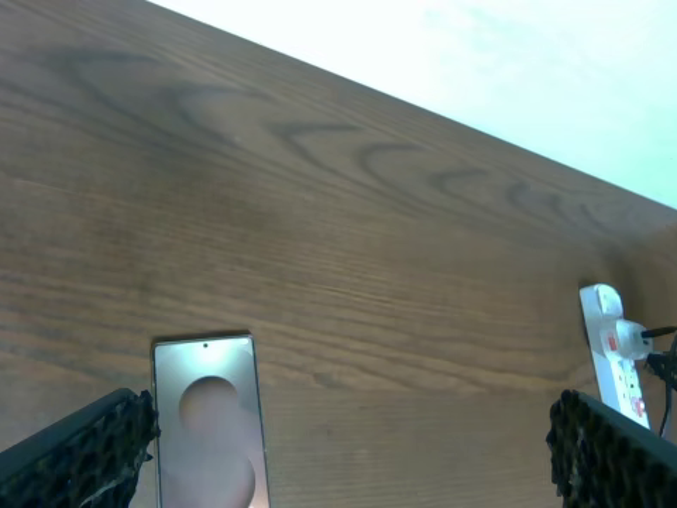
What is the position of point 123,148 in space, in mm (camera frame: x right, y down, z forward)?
(-178, -87, 385)

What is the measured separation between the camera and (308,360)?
40.3 centimetres

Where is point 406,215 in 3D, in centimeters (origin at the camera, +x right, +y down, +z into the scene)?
(7.8, -4.4, 51.6)

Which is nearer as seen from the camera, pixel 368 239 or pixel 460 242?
pixel 368 239

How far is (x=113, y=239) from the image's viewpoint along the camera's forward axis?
358 millimetres

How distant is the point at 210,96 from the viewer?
44.2cm

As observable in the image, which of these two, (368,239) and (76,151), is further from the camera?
(368,239)

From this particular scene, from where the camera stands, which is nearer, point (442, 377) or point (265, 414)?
point (265, 414)

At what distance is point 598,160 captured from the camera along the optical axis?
0.71m

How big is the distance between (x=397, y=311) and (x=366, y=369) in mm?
71

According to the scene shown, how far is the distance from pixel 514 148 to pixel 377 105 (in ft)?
0.79

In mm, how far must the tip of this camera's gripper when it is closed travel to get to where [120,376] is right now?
288

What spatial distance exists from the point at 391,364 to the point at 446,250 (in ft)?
0.52

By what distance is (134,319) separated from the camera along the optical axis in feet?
1.14

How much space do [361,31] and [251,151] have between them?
0.18 meters

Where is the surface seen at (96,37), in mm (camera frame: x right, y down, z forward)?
(-212, -190, 406)

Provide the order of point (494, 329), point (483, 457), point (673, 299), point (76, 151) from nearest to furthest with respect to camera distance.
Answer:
1. point (76, 151)
2. point (483, 457)
3. point (494, 329)
4. point (673, 299)

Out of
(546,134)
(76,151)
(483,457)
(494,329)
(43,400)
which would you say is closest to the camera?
(43,400)

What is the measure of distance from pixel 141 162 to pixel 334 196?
0.18 m

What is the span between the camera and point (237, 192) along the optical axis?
423 millimetres

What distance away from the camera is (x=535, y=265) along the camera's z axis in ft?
1.97

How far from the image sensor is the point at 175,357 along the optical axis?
1.129 ft

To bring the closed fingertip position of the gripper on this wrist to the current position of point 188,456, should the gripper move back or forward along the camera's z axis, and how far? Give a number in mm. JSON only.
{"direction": "forward", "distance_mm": 233}

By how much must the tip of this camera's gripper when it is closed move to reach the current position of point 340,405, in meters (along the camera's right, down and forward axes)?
(0.000, 0.100, 0.309)

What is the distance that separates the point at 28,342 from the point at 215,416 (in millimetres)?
136

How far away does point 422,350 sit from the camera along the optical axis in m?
0.47

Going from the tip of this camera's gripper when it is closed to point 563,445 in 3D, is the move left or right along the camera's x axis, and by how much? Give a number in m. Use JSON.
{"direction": "right", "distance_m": 0.043}
